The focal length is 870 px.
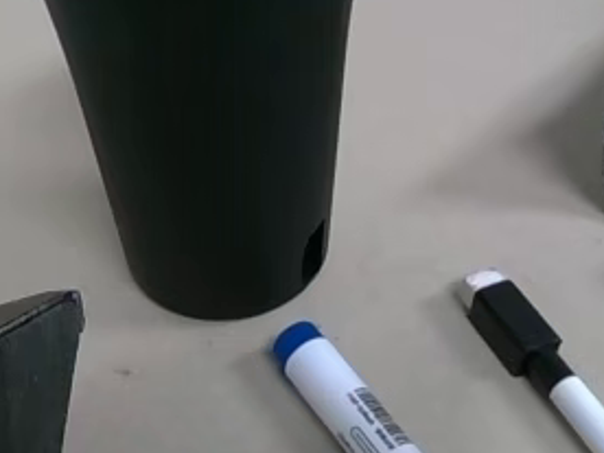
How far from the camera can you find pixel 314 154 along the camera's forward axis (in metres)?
0.204

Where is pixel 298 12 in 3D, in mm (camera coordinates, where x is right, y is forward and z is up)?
(-1, 170, 42)

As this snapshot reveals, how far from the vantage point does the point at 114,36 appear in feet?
0.553

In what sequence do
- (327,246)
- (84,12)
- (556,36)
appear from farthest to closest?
(556,36) > (327,246) > (84,12)

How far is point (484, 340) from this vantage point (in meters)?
0.231

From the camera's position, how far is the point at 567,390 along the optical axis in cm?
21.1

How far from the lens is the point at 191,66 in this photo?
0.172m

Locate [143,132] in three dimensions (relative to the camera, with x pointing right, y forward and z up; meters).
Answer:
(-0.034, 0.187, 0.020)

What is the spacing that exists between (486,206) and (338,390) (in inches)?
3.59

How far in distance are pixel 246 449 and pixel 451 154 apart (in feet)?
0.412

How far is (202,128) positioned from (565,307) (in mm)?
118

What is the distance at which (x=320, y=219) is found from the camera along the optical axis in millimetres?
227

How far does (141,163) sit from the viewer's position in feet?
0.638

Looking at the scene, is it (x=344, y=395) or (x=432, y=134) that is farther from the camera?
(x=432, y=134)

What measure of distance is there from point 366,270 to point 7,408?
0.176m

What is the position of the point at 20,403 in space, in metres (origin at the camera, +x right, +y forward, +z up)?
(-0.027, 0.082, -0.017)

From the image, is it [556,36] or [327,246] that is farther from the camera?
[556,36]

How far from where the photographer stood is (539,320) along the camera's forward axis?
0.731 feet

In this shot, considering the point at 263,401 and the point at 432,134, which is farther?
the point at 432,134

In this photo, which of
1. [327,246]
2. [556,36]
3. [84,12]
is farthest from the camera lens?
[556,36]

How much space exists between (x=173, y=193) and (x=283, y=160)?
0.026 meters

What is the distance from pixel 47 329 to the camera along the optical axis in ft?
0.310

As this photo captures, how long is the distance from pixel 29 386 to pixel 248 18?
0.322ft
